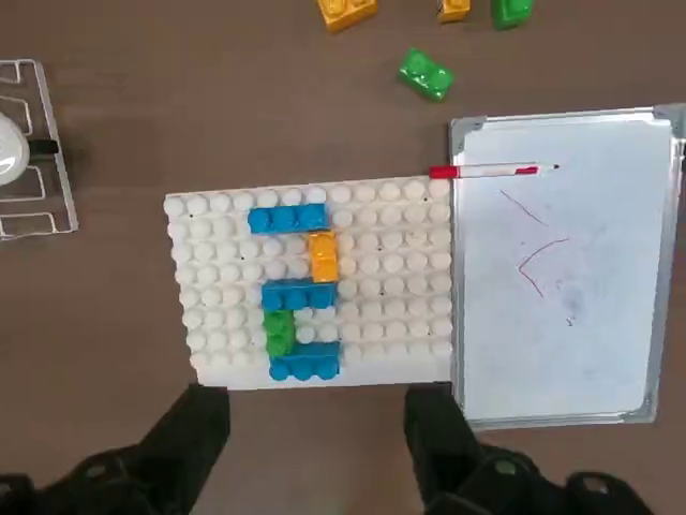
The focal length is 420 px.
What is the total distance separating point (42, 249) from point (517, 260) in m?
0.677

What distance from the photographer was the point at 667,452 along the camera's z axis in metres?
0.628

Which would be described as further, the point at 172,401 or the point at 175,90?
the point at 172,401

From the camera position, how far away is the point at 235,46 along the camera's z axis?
0.533 metres

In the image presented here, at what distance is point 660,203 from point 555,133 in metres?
0.171

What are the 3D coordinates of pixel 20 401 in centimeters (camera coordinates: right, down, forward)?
(-52.3, 22.5, 66.1)

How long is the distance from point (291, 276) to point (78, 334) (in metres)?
0.354

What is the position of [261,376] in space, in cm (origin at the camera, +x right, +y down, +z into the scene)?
(-12.8, 17.1, 62.0)

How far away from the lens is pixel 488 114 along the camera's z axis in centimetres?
53.7

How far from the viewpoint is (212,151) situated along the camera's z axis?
563 mm

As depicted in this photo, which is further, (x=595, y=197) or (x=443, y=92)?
(x=595, y=197)

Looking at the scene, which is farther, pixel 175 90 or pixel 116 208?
pixel 116 208

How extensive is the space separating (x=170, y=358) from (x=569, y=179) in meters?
0.620

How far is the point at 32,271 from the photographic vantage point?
61.2 cm

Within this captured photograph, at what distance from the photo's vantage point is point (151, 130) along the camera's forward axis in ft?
1.837

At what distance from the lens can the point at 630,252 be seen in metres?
0.551

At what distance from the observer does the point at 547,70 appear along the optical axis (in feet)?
1.711

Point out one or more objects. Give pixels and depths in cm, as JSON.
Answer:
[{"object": "pen", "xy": [492, 171], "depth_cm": 52.8}, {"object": "whiteboard", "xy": [600, 323], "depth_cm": 57.5}, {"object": "white baseplate", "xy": [397, 269], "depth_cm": 55.0}]
